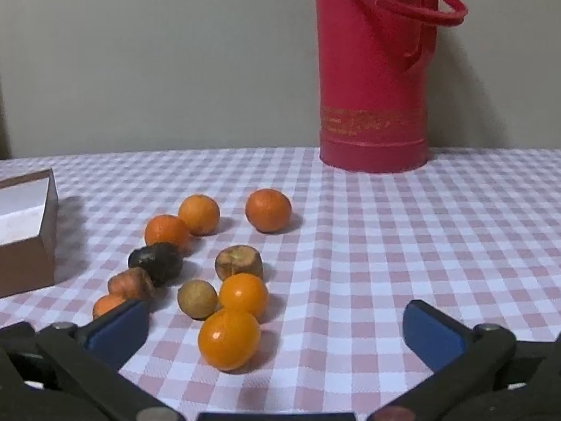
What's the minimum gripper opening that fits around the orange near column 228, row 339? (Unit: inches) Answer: 1.3
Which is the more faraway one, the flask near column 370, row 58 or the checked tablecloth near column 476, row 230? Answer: flask
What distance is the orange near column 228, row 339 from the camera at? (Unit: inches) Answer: 8.1
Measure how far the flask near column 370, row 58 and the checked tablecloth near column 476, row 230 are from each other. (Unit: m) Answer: 0.237
